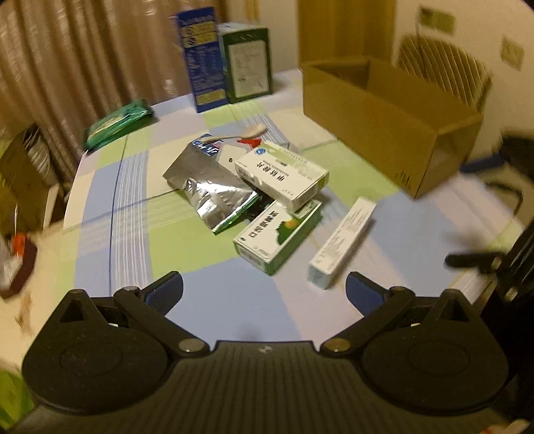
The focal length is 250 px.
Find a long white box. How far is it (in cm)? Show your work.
Location: (341, 242)
Edge pixels: (331, 235), (353, 249)
Span in the image = sqrt((353 - 331)^2 + (249 - 235)^2) = 26 px
True span: about 3.1 cm
Distance = focal length * true span / span in the image = 250 * 3.1 / 26 = 29.8 cm
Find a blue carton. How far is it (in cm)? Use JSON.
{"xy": [202, 55], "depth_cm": 51.2}
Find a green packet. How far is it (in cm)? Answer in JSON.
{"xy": [117, 122], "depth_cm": 56.8}
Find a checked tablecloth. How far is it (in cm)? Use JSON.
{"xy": [134, 207], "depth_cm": 41.3}
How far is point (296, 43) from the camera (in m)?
0.805
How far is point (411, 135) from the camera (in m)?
0.305
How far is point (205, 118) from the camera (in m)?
0.607
